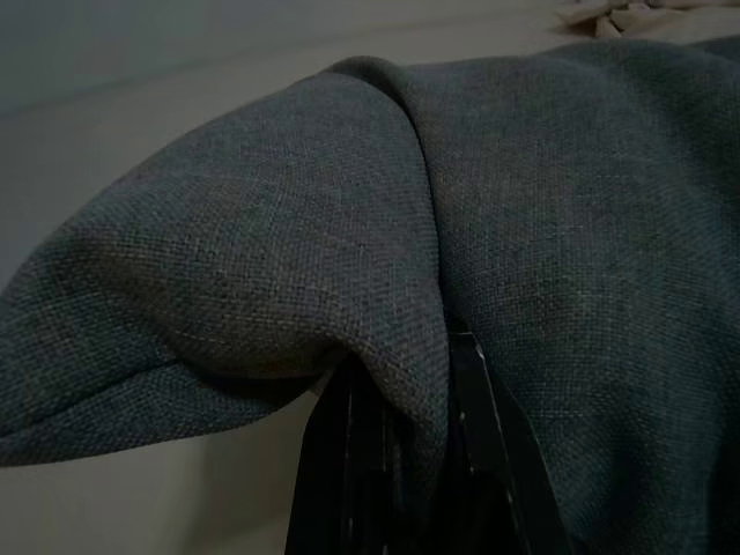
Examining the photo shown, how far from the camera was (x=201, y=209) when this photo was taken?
7.7 cm

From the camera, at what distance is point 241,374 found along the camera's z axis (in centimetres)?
8.0

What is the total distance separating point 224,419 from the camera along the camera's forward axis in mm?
86

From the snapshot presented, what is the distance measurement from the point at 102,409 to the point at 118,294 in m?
0.019

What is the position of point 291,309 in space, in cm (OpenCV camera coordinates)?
(-1.2, 0.5, 6.8)

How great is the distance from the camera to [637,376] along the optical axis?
0.261 ft

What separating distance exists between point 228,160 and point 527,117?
0.072 m

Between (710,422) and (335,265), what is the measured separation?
2.81 inches

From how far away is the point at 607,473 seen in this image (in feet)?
0.268

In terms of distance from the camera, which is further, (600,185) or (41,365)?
(600,185)

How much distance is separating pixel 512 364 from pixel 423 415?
27mm

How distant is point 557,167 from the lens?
105 millimetres

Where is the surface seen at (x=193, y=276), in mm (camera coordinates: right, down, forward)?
(-27, 0, 71)

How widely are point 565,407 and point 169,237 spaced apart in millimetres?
72

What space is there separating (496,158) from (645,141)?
3.4 cm

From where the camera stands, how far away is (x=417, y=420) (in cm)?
7.0

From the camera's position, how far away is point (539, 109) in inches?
4.51

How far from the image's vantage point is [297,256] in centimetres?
7.2

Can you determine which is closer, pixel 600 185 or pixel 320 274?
pixel 320 274

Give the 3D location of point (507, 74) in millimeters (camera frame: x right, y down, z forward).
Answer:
(35, -53, 124)

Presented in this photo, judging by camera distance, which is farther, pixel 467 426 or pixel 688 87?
pixel 688 87
